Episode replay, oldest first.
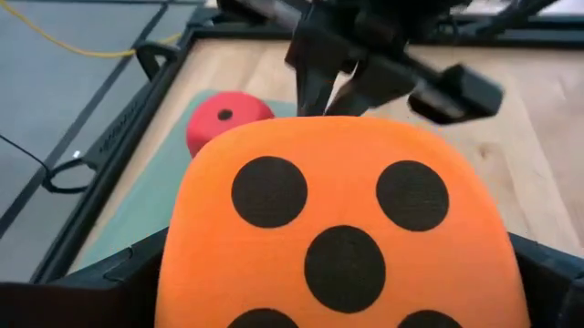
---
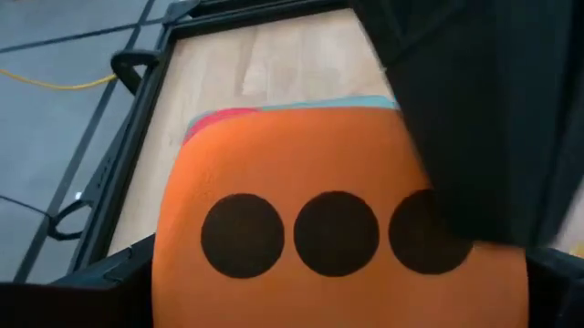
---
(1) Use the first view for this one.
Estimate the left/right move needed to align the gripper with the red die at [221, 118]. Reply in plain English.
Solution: Measured left/right from the fingertips, the red die at [221, 118] sits 87 mm left.
